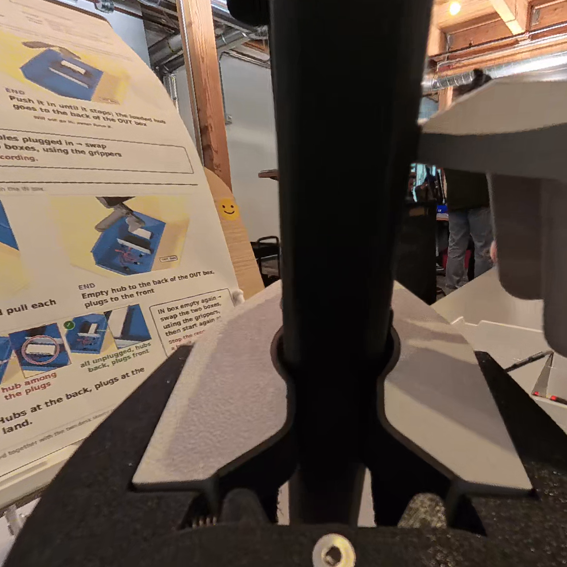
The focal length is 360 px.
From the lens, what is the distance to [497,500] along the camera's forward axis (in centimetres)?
5.3

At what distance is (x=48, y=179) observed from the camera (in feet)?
1.004

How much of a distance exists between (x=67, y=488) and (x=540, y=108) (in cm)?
10.6

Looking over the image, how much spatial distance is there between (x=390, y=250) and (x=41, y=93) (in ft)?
1.184

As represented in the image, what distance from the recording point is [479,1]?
460.1cm

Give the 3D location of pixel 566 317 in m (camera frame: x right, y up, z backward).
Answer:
(0.065, -0.008, -0.072)

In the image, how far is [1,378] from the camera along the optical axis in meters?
0.258

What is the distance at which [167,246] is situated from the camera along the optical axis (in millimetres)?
350

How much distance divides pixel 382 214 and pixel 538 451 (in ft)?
0.179

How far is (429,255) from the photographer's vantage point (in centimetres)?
157.8

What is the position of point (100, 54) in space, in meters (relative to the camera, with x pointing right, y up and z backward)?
(-0.169, 0.219, -0.394)

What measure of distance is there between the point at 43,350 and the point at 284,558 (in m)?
0.281

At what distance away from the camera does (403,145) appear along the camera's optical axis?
0.063 meters

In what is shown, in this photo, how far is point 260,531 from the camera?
0.051 meters

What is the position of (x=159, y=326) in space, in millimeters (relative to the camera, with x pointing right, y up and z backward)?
(-102, -39, -327)

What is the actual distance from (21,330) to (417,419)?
0.285 meters

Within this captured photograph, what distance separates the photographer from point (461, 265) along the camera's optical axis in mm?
2901
